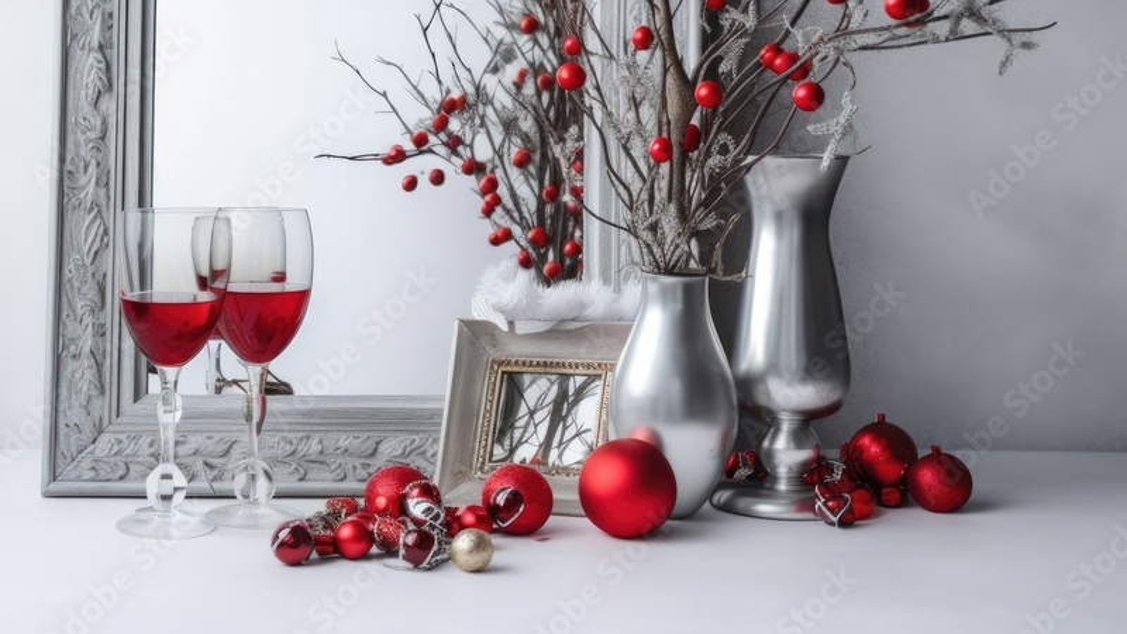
1. Tell me the distance from the camera to the silver vase at pixel <788, 334>.
~103.8 centimeters
2. please estimate depth for the silver picture frame at pixel <121, 128>
~110.7 centimeters
3. I'm trying to figure out if the spot at <561, 238> or the wine glass at pixel <172, 336> is closer to the camera. Which?
The wine glass at pixel <172, 336>
4. Determine the additional camera distance of the spot at <898, 133> over the red christmas bauble at pixel <627, 488>.
~25.2 centimeters
